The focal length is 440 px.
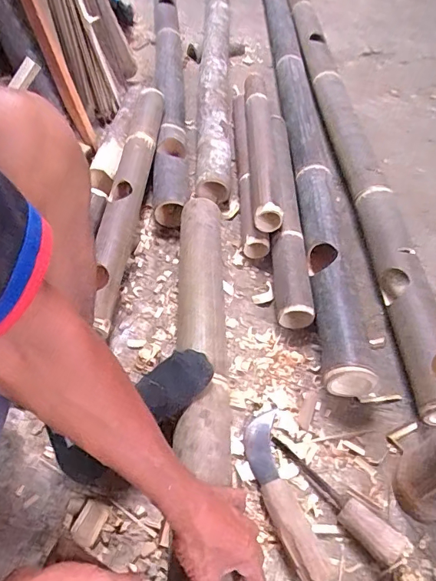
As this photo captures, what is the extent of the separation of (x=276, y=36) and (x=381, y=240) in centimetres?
87.8

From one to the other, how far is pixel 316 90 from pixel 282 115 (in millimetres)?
138

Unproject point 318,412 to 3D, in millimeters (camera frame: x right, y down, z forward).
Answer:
(155, 190, 685)

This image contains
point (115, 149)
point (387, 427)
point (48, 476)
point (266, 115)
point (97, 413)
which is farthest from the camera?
point (266, 115)

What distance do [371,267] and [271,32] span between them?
97.7cm

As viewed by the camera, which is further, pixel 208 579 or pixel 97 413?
pixel 208 579

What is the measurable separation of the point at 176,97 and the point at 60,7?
12.47 inches

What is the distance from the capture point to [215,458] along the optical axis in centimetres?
54.5

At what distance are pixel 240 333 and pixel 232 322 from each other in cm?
2.6

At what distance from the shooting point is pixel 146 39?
4.608 feet

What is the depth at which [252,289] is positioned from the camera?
0.826 meters

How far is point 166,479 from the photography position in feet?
1.305

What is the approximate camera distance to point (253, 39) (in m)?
1.456

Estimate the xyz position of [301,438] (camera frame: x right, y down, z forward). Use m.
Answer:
(0.124, 0.221, 0.656)

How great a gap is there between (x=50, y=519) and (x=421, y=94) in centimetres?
128.9

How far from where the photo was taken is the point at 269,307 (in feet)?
2.609

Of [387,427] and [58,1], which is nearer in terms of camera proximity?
[387,427]

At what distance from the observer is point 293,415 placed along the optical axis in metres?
0.673

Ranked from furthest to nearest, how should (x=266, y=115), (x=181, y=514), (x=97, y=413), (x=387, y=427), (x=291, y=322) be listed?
(x=266, y=115) > (x=291, y=322) > (x=387, y=427) > (x=181, y=514) > (x=97, y=413)

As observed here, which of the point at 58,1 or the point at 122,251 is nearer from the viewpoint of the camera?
the point at 122,251

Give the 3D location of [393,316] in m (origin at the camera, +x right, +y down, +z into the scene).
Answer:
(0.306, 0.045, 0.770)

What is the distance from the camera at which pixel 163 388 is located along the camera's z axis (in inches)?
23.36

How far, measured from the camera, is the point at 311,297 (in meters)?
0.735
